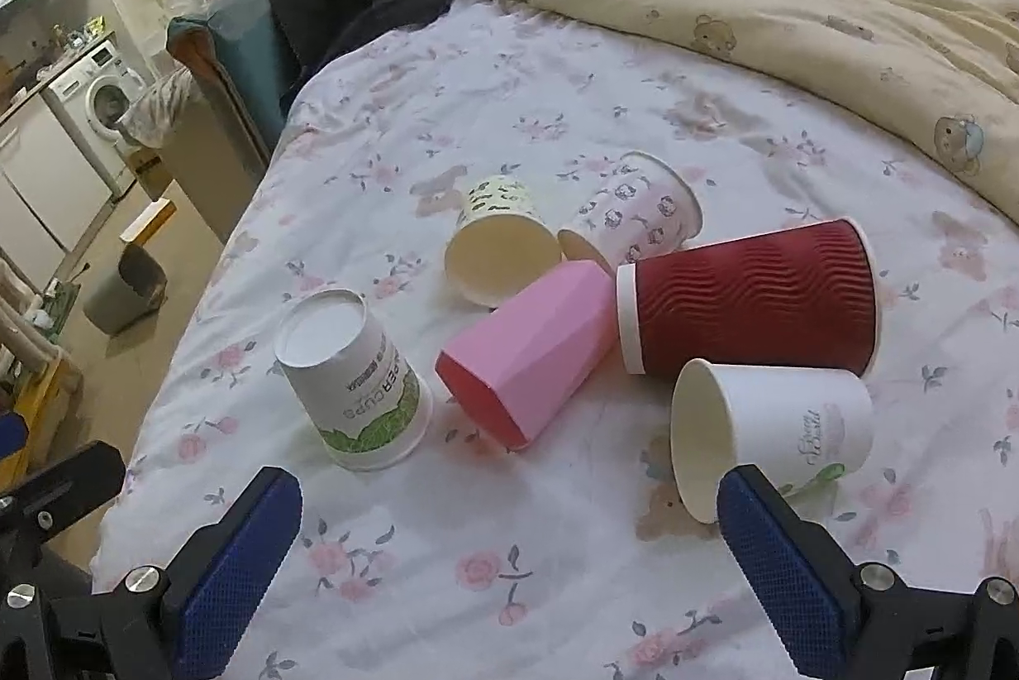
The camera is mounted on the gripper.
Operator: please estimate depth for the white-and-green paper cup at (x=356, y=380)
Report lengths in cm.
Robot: About 23.4 cm from the camera.
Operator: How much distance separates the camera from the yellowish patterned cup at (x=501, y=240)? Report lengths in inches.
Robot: Roughly 11.7 in from the viewpoint.
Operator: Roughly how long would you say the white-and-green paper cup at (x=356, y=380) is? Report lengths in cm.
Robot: 10.2 cm or so.
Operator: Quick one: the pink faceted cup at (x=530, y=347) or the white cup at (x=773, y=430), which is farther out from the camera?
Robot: Looks like the pink faceted cup.
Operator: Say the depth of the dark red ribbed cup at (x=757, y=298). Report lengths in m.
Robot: It's 0.215 m away.
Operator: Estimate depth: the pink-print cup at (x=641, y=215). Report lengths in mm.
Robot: Somewhere near 284 mm.
